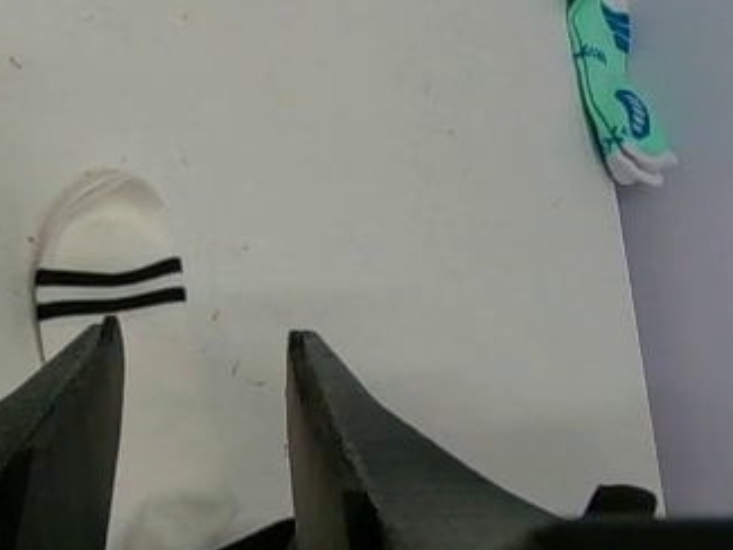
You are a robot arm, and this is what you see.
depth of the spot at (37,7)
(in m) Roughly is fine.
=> 0.36 meters.
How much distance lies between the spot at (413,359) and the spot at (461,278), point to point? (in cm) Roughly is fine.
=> ~8 centimeters
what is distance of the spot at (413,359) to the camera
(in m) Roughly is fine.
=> Depth: 0.55 meters.
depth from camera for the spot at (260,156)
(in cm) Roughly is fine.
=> It's about 46 centimeters away.
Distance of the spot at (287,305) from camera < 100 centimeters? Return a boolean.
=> true
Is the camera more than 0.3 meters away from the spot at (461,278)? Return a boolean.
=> true
